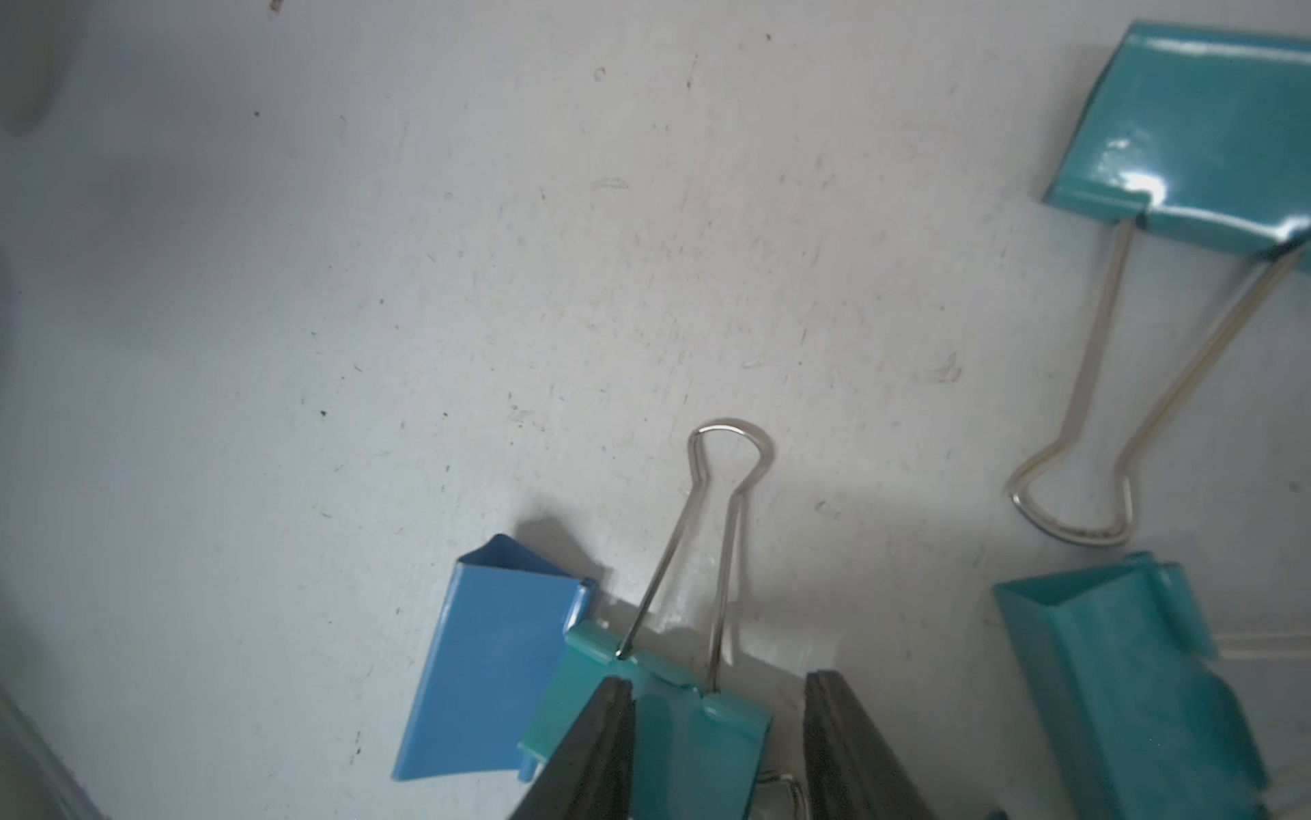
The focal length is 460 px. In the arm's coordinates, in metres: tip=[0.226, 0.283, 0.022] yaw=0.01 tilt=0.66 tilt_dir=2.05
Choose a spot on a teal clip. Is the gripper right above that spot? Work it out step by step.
Teal clip: pixel (695, 732)
Going straight down, the gripper lands at: (698, 682)
Error right in the image ≈ 0.000 m
Error up in the image ≈ -0.008 m
Image right, in the arm's axes = (cos(yaw), sin(yaw)) = (cos(0.01), sin(0.01)) = (1.000, 0.010)
Image up, in the arm's axes = (-sin(yaw), cos(yaw)) = (-0.010, 1.000)
Move = error right · image right + error up · image up = 0.000 · (1.000, 0.010) + (-0.008) · (-0.010, 1.000) = (0.000, -0.008) m
New position = tip + move = (0.226, 0.283) + (0.000, -0.008) = (0.226, 0.275) m
Distance to move = √(0.000² + (-0.008)²) = 0.008 m
Lined up (within 0.02 m)? 0.008 < 0.02, so yes
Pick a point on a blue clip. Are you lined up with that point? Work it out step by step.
Blue clip: pixel (489, 666)
Going straight down, the gripper lands at: (698, 682)
Error right in the image ≈ -0.047 m
Error up in the image ≈ 0.000 m
Image right, in the arm's axes = (cos(yaw), sin(yaw)) = (cos(0.01), sin(0.01)) = (1.000, 0.010)
Image up, in the arm's axes = (-sin(yaw), cos(yaw)) = (-0.010, 1.000)
Move = error right · image right + error up · image up = -0.047 · (1.000, 0.010) + 0.000 · (-0.010, 1.000) = (-0.047, 0.000) m
New position = tip + move = (0.226, 0.283) + (-0.047, 0.000) = (0.179, 0.283) m
Distance to move = √((-0.047)² + 0.000²) = 0.047 m
Lined up (within 0.02 m)? 0.047 ≥ 0.02, so no
